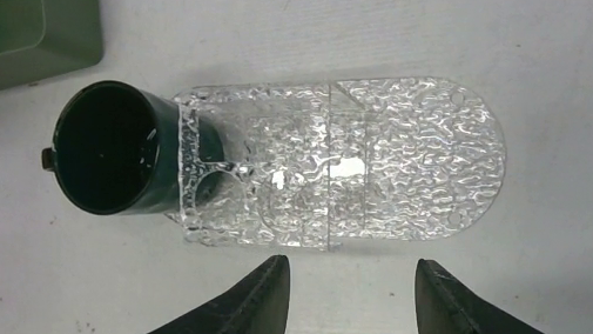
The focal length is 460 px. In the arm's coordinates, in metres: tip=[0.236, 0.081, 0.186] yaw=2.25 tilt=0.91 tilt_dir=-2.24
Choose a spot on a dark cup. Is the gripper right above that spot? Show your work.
Dark cup: pixel (112, 158)
Going straight down, the gripper lands at: (428, 239)
Gap right in the picture ≈ -0.236 m
Gap up in the picture ≈ 0.061 m
Picture right, in the arm's axes = (cos(yaw), sin(yaw)) = (cos(2.25), sin(2.25)) = (-0.628, 0.778)
Picture up, in the arm's axes = (-sin(yaw), cos(yaw)) = (-0.778, -0.628)
Move = gap right · picture right + gap up · picture up = -0.236 · (-0.628, 0.778) + 0.061 · (-0.778, -0.628) = (0.101, -0.222) m
New position = tip + move = (0.236, 0.081) + (0.101, -0.222) = (0.337, -0.141) m
Distance to move = √(0.101² + (-0.222)²) = 0.244 m
Lined up (within 0.02 m)? 0.244 ≥ 0.02, so no
